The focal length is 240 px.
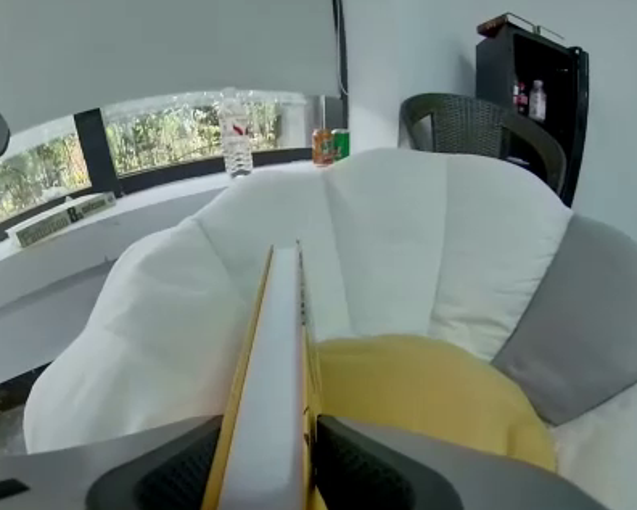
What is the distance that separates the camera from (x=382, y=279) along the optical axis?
399 mm

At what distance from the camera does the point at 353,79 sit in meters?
0.93

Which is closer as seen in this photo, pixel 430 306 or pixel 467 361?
pixel 467 361

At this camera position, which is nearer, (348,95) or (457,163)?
(457,163)

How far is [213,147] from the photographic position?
0.83 meters

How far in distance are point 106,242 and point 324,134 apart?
68.5 centimetres

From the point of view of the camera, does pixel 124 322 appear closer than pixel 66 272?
Yes

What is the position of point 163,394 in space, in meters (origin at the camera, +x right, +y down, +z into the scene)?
(-0.135, 0.122, 0.162)

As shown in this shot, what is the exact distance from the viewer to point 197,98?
740mm

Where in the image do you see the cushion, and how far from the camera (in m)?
(430, 386), 0.256 m

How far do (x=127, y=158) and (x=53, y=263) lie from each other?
1.553ft

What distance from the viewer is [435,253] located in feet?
1.34

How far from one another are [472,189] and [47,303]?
0.90 m

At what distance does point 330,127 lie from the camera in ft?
3.57

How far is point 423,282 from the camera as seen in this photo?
0.40 m

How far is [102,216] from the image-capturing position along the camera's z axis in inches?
15.37

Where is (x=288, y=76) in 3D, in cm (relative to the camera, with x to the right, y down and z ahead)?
(-8.1, -64.5, 79.5)

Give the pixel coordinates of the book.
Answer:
(271, 403)

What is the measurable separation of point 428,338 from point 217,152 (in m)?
0.89
